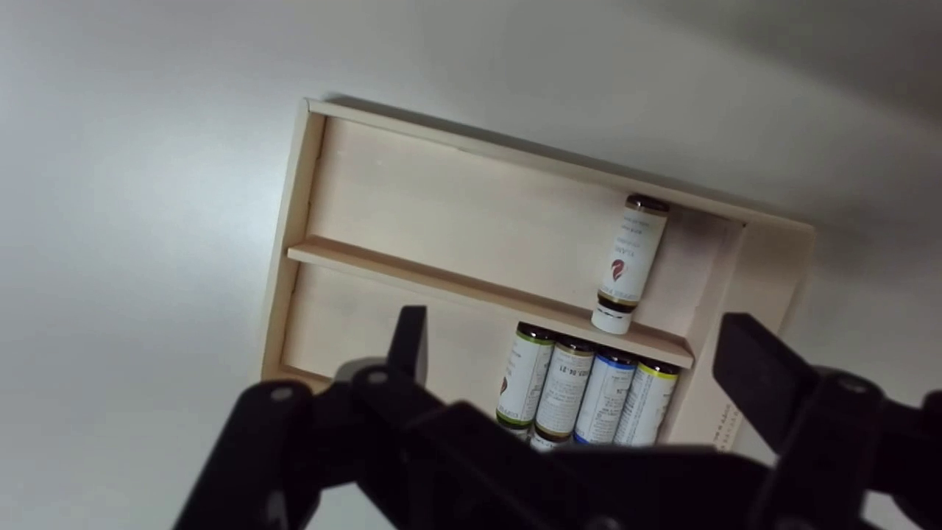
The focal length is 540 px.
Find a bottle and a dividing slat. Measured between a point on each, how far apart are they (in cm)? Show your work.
Bottle: at (645, 210), depth ≈ 29.4 cm
Dividing slat: at (344, 258), depth ≈ 32.4 cm
Gap across the image ≈ 17.3 cm
Depth gap = 32.4 - 29.4 = 3.0 cm
Distance = sqrt(gap across the image^2 + depth gap^2) = sqrt(17.3^2 + 3.0^2) = 17.6 cm
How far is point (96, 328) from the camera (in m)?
0.363
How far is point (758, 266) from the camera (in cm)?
29.6
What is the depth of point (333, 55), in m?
0.314
